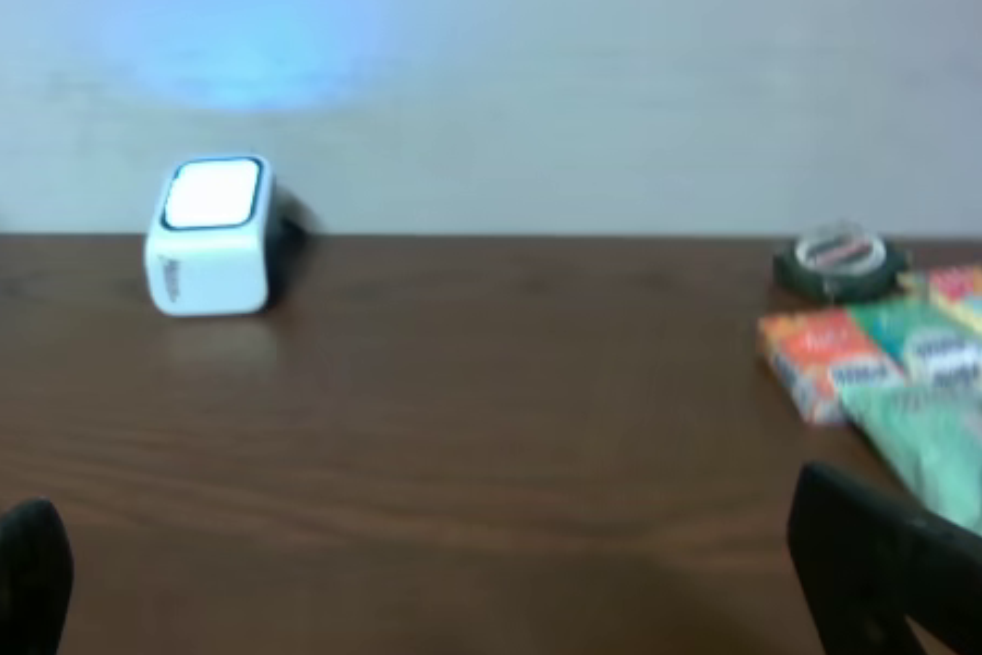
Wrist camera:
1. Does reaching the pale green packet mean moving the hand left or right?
Right.
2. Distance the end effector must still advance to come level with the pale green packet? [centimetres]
Approximately 18.4 cm.
